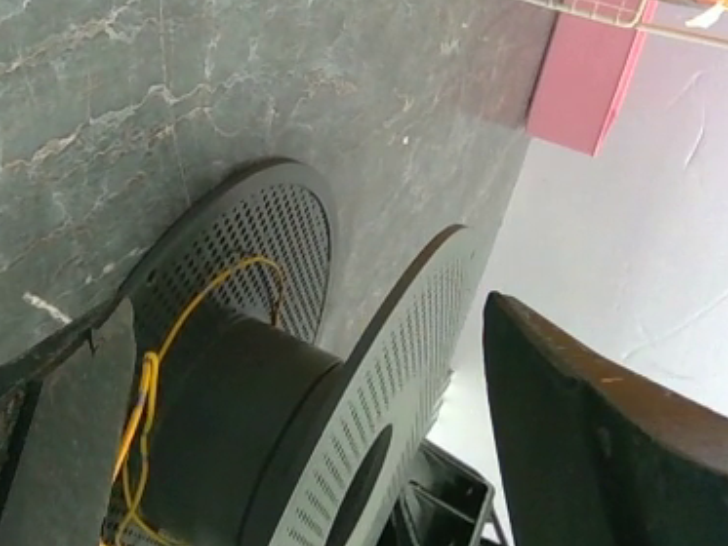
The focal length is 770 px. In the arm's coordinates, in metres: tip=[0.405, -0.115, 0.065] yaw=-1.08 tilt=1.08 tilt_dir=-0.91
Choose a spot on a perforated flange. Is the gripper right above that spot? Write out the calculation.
Perforated flange: pixel (274, 209)
Going straight down, the gripper lands at: (69, 223)
Gap right in the picture: about 0.085 m
Gap up in the picture: about -0.060 m
Picture right, in the arm's axes = (cos(yaw), sin(yaw)) = (cos(-1.08), sin(-1.08)) = (0.471, -0.882)
Picture up, in the arm's axes = (-sin(yaw), cos(yaw)) = (0.882, 0.471)
Move = gap right * picture right + gap up * picture up = 0.085 * (0.471, -0.882) + (-0.060) * (0.882, 0.471) = (-0.013, -0.103) m
New position = tip + move = (0.405, -0.115) + (-0.013, -0.103) = (0.392, -0.218) m
Distance to move = sqrt((-0.013)^2 + (-0.103)^2) = 0.104 m
Lined up (within 0.02 m)? 0.104 >= 0.02, so no
